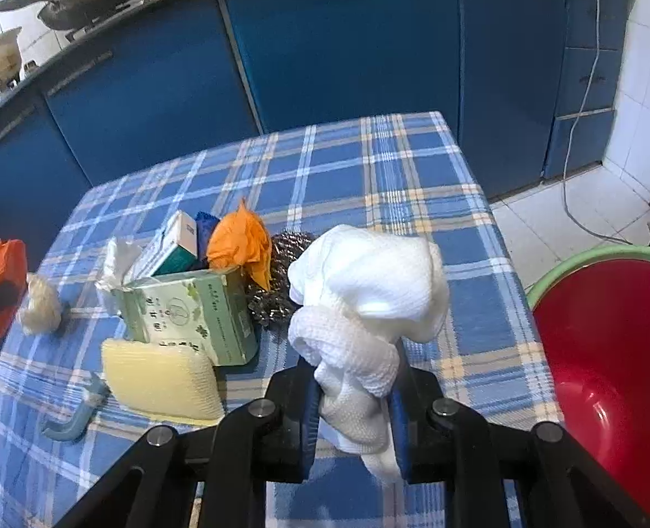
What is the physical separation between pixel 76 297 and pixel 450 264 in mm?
372

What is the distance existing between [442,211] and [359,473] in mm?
200

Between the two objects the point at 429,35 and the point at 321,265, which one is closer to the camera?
the point at 321,265

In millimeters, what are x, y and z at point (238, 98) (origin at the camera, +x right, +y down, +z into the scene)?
(-168, -308, 572)

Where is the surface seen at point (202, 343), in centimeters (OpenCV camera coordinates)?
(-7.5, 4.8, 19.4)

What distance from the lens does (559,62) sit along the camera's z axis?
2.165ft

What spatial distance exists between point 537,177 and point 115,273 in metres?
1.185

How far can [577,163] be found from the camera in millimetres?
958

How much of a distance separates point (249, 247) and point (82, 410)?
18.9 cm

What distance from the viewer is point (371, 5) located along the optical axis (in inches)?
19.62

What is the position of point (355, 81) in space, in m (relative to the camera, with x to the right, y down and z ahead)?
(0.055, -0.364, 0.609)

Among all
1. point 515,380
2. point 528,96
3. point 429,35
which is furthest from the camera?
point 528,96

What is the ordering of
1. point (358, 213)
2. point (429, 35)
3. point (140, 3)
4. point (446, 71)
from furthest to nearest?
point (446, 71) > point (429, 35) > point (140, 3) > point (358, 213)

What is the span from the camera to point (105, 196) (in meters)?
0.437

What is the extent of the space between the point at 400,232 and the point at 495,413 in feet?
0.488

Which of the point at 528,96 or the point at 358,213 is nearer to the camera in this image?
the point at 358,213

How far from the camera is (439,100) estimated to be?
26.89 inches

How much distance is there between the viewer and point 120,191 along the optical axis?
1.412 feet

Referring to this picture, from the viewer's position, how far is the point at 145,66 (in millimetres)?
467

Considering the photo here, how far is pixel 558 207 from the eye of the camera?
933 millimetres

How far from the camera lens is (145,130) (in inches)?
21.70

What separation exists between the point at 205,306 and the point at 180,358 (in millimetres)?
34

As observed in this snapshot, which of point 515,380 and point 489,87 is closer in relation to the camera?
point 515,380
